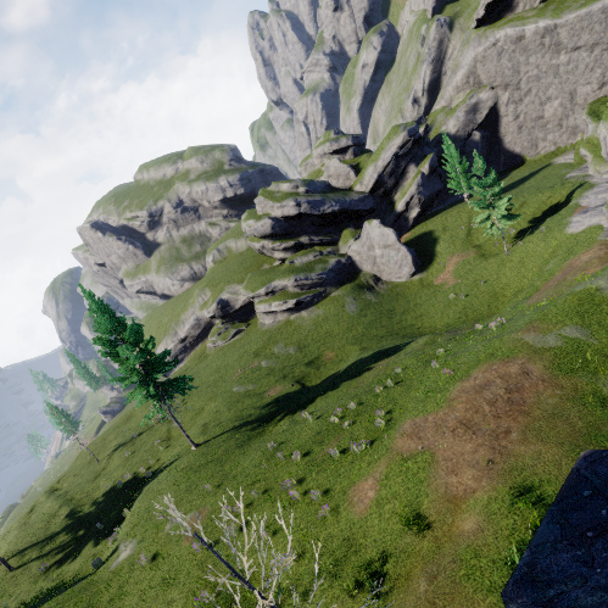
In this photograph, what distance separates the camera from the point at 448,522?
13959mm

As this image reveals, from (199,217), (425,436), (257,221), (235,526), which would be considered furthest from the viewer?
(199,217)

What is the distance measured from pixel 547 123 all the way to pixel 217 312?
5377 cm

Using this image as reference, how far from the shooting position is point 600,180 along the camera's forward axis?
4141 cm

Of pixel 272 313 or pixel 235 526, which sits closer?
pixel 235 526

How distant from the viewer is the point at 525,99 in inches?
2236

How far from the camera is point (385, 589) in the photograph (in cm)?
1298

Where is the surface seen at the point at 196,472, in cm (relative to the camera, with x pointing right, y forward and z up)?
(-782, 2743, -1227)

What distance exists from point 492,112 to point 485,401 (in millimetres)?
58073

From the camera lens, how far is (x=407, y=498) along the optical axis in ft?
51.1

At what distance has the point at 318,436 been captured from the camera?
24.5 m

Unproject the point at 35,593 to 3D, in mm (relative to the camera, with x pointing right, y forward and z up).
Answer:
(-19212, 26286, -20777)

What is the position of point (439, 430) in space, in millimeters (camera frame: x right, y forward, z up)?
(6241, 17684, -5905)

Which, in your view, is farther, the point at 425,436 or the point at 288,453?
the point at 288,453

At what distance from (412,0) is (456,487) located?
95.3 metres

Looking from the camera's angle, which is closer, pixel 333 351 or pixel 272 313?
pixel 333 351

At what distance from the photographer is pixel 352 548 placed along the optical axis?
1509 cm

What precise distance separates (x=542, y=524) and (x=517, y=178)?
63093 mm

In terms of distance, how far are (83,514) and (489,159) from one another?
2799 inches

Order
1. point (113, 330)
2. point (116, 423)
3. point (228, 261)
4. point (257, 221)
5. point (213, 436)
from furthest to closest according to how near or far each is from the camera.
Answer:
1. point (228, 261)
2. point (257, 221)
3. point (116, 423)
4. point (213, 436)
5. point (113, 330)

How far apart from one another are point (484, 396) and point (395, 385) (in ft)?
29.4

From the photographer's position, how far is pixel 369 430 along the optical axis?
72.1ft

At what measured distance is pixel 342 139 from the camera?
2511 inches
